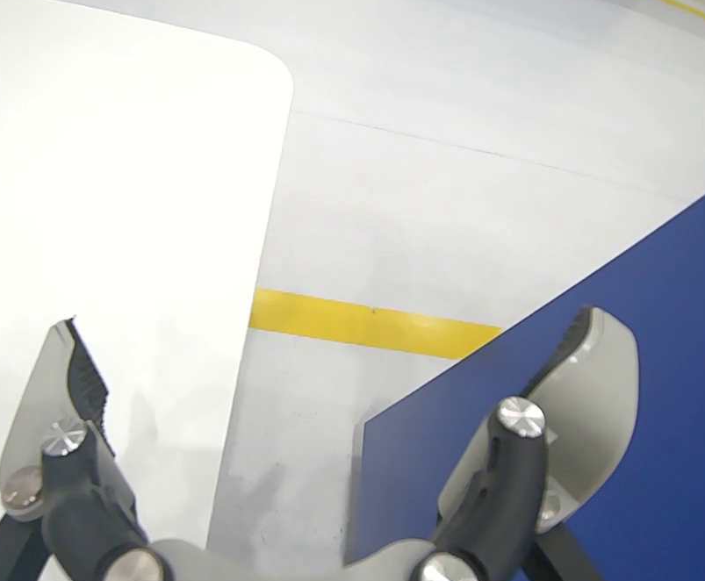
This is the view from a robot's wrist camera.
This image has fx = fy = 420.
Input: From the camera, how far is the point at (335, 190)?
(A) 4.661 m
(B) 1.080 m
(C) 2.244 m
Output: B
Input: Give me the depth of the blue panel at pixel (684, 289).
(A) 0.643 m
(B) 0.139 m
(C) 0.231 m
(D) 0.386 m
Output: C
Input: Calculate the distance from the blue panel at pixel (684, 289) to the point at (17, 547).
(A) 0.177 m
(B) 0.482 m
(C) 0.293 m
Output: C
